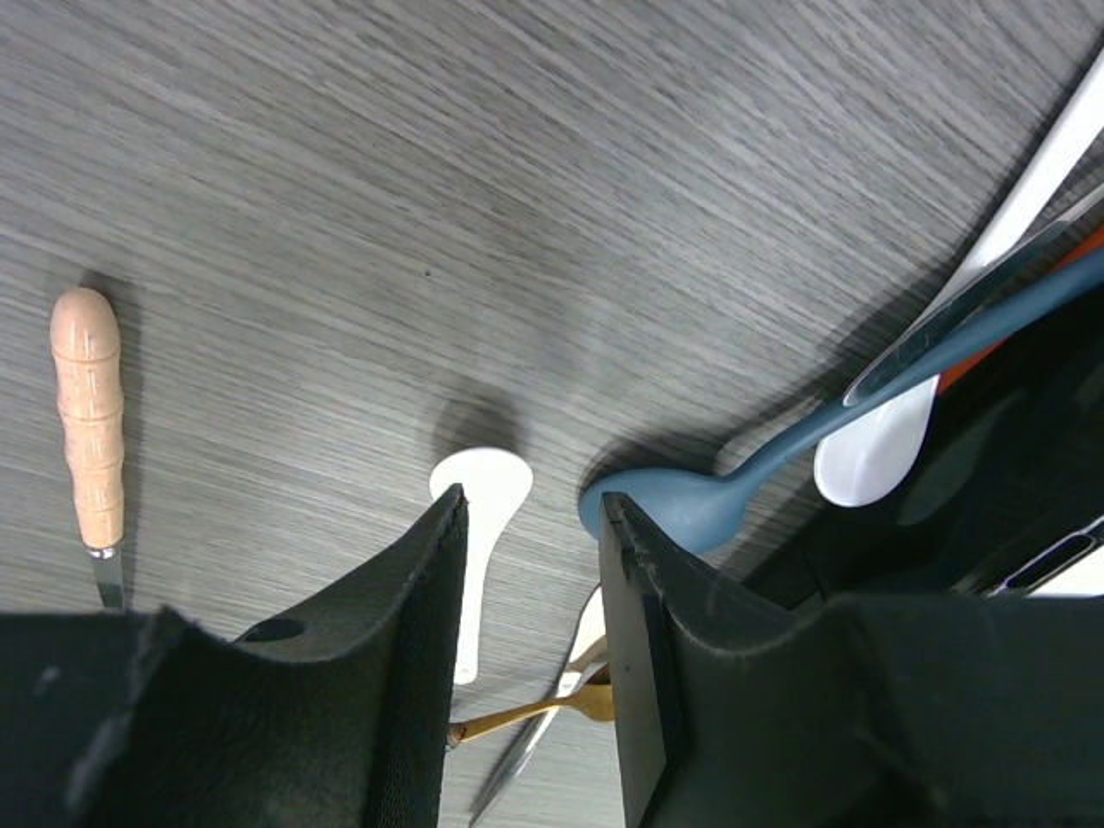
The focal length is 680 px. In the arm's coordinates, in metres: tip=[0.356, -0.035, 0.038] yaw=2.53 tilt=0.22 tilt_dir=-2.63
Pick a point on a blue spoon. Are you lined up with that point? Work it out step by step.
Blue spoon: at (699, 509)
Going straight down, the gripper lands at: (528, 426)
Offset right in the picture ~ 0.041 m
Offset up in the picture ~ -0.017 m
Picture right, in the arm's axes = (cos(yaw), sin(yaw)) = (cos(2.53), sin(2.53)) = (-0.819, 0.574)
Picture up, in the arm's axes = (-sin(yaw), cos(yaw)) = (-0.574, -0.819)
Move = offset right * picture right + offset up * picture up = 0.041 * (-0.819, 0.574) + (-0.017) * (-0.574, -0.819) = (-0.024, 0.037) m
Goal = tip + move = (0.356, -0.035) + (-0.024, 0.037) = (0.332, 0.002) m
Distance to move = sqrt((-0.024)**2 + 0.037**2) = 0.044 m
Lined up (within 0.02 m)? 0.044 >= 0.02, so no
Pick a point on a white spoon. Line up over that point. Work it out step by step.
White spoon: at (495, 478)
Going straight down, the gripper lands at: (528, 426)
Offset right in the picture ~ -0.009 m
Offset up in the picture ~ -0.009 m
Picture right, in the arm's axes = (cos(yaw), sin(yaw)) = (cos(2.53), sin(2.53)) = (-0.819, 0.574)
Picture up, in the arm's axes = (-sin(yaw), cos(yaw)) = (-0.574, -0.819)
Move = offset right * picture right + offset up * picture up = -0.009 * (-0.819, 0.574) + (-0.009) * (-0.574, -0.819) = (0.013, 0.002) m
Goal = tip + move = (0.356, -0.035) + (0.013, 0.002) = (0.369, -0.033) m
Distance to move = sqrt(0.013**2 + 0.002**2) = 0.013 m
Already lined up (within 0.02 m)? 0.013 < 0.02, so yes
